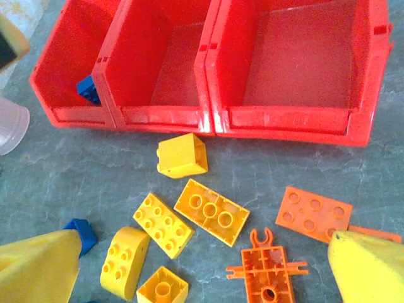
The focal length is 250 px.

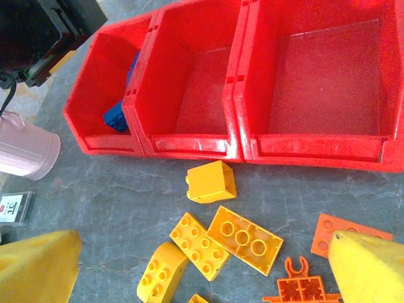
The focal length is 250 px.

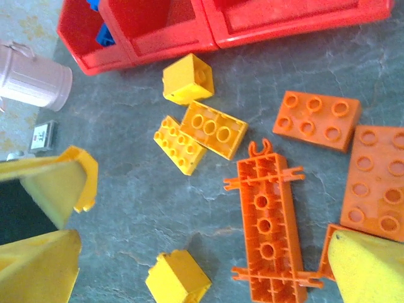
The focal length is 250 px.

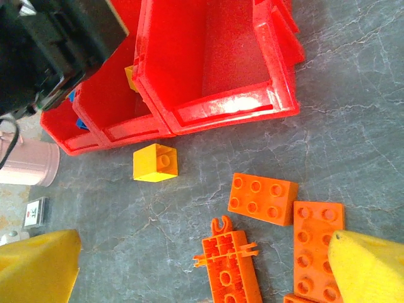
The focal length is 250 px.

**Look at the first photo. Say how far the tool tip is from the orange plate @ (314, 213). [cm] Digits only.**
12.2

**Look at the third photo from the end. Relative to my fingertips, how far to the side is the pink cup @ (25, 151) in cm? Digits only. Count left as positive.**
+28.5

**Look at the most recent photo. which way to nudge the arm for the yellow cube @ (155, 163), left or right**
left

